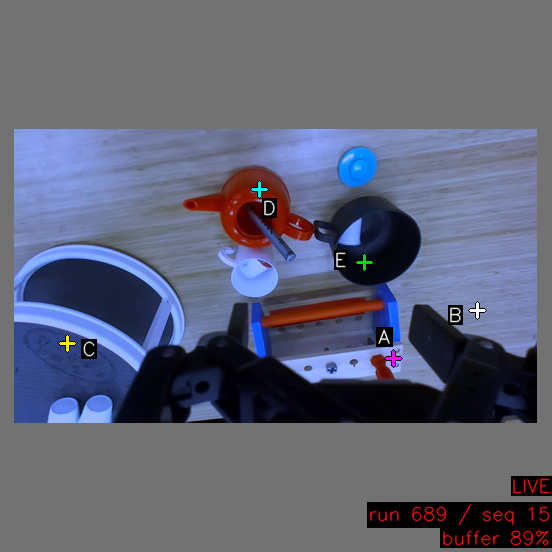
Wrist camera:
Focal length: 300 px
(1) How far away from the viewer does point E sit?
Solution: 516 mm
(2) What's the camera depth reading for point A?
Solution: 530 mm
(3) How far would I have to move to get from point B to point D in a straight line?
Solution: 541 mm
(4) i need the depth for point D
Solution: 398 mm
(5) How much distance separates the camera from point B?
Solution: 637 mm
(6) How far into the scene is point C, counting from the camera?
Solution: 402 mm
